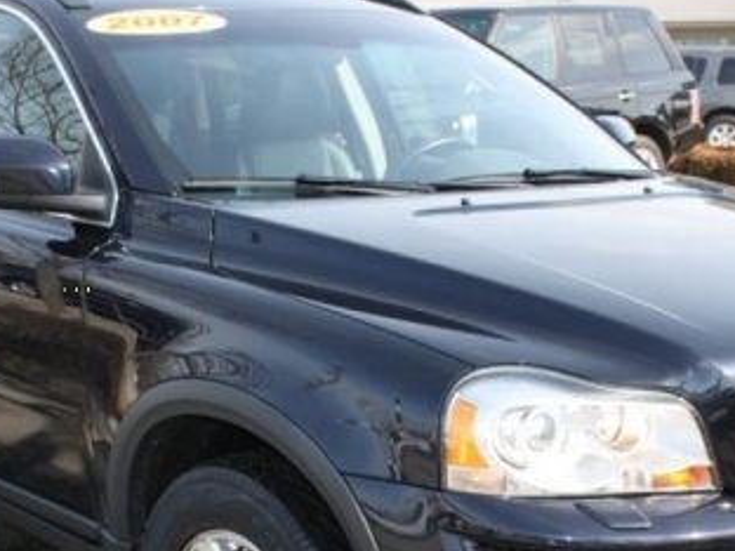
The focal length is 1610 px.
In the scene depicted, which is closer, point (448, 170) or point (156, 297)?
point (156, 297)

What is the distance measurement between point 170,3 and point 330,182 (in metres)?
0.78

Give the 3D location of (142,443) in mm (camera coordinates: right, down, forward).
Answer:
(-506, 378, 3600)

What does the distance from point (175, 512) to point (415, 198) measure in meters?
1.00

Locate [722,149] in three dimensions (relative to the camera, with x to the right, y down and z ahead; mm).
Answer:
(4039, -1429, 18548)

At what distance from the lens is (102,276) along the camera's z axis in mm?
3750

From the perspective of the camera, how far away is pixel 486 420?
9.69 ft

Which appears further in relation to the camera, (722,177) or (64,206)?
(722,177)

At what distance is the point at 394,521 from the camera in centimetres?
297

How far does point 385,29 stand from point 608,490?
7.15 feet

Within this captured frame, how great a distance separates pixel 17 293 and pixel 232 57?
2.72 ft

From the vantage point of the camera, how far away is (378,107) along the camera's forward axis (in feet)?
14.4

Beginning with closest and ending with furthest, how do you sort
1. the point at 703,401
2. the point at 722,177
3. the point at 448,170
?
the point at 703,401
the point at 448,170
the point at 722,177

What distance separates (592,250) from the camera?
3.52 meters

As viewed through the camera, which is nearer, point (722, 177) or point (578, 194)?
point (578, 194)

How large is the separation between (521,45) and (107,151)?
13648mm

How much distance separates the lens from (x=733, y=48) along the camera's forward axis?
26.6 metres

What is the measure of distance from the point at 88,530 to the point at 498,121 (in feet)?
5.39

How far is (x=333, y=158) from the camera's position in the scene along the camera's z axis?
4.12 metres

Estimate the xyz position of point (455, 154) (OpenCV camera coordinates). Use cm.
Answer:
(23, -32, 432)

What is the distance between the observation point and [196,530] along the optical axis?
339cm

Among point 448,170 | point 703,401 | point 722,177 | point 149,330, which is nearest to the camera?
point 703,401

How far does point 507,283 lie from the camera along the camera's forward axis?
3209 mm
